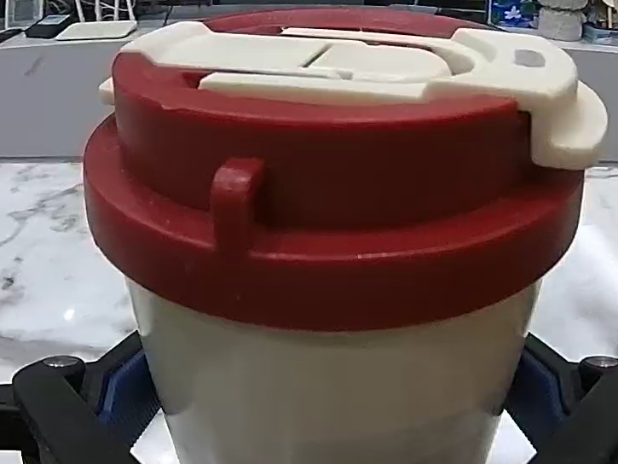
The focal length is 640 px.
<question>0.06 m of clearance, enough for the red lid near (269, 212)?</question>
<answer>Yes.</answer>
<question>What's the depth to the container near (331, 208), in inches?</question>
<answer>I'd estimate 3.0 in.</answer>
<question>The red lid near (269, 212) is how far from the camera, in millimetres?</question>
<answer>About 77 mm.</answer>
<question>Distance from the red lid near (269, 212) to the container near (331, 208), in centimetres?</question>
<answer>Straight line: 0.8 cm.</answer>
